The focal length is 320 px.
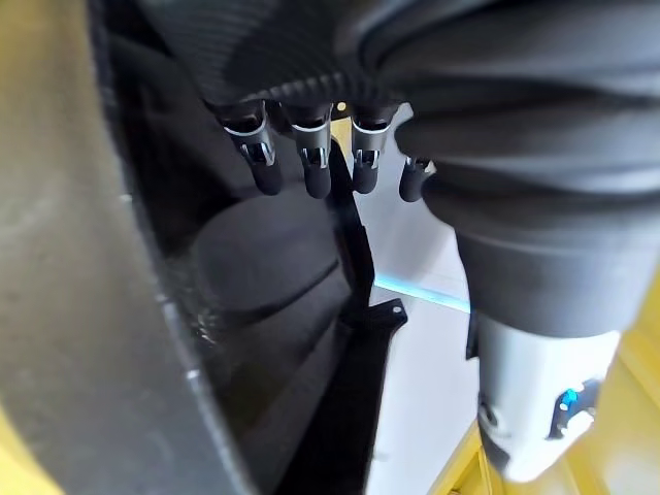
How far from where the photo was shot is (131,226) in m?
0.071

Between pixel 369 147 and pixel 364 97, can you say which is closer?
pixel 364 97

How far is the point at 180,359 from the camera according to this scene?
2.89 inches

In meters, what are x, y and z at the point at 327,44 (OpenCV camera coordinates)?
(-0.002, -0.041, 0.060)

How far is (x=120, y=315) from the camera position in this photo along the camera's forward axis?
2.72 inches

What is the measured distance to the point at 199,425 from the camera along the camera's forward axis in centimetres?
7.4

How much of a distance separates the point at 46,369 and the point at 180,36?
2.97 inches

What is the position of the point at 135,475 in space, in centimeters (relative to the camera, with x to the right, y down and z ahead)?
(-4.4, 4.6, 7.1)

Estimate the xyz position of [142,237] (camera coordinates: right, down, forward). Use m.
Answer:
(-0.043, -0.006, 0.072)

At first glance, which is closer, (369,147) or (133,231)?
(133,231)

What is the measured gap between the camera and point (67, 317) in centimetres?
6.5

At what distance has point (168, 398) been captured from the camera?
72 mm

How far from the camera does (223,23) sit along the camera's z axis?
0.216ft

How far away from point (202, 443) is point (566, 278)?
3.18 inches

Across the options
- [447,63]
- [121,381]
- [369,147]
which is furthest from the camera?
[369,147]

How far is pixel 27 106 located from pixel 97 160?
0.046 ft

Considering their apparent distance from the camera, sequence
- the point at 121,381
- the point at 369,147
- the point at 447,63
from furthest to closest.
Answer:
the point at 369,147
the point at 121,381
the point at 447,63

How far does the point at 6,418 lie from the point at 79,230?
40 millimetres

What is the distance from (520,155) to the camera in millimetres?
47

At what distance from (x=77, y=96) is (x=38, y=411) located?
0.065 meters

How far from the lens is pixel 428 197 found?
0.220 ft

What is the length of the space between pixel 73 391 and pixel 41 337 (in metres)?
0.013
